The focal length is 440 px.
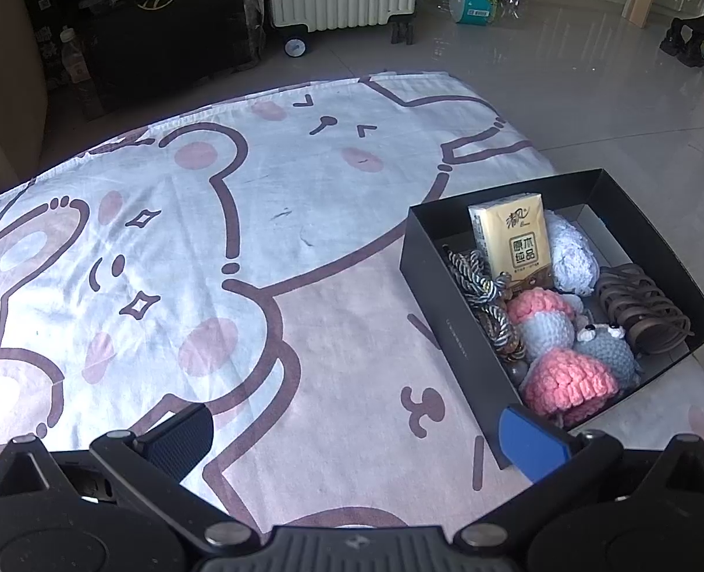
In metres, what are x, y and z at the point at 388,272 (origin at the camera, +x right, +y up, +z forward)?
(0.029, 0.010, 0.340)

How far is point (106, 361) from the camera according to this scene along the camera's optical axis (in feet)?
0.963

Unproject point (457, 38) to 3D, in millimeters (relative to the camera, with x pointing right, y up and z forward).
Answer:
(276, 663, 997)

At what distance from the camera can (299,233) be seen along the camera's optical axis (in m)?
0.363

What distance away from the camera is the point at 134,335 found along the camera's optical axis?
307 millimetres

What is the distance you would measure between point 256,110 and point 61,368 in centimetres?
34.2

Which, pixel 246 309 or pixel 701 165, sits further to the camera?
pixel 701 165

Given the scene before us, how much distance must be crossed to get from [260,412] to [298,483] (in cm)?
5.4

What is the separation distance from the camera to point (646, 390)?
0.283 m

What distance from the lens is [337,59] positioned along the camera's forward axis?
2.947 feet

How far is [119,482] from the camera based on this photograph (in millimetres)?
72

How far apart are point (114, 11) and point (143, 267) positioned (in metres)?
0.663

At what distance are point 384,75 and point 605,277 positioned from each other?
370 millimetres

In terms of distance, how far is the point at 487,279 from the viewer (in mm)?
262

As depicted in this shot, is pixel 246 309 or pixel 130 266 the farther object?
pixel 130 266

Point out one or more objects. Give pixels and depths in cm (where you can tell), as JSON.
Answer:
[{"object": "coiled patterned cord", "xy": [480, 284]}, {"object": "brown coiled cable", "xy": [643, 313]}, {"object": "sheet", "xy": [154, 243], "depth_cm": 35.9}, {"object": "tan tissue pack", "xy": [512, 243], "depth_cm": 29.5}, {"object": "black open box", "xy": [451, 313], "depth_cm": 26.9}]

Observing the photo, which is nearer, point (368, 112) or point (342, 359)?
point (342, 359)

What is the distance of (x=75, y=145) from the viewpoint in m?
0.733
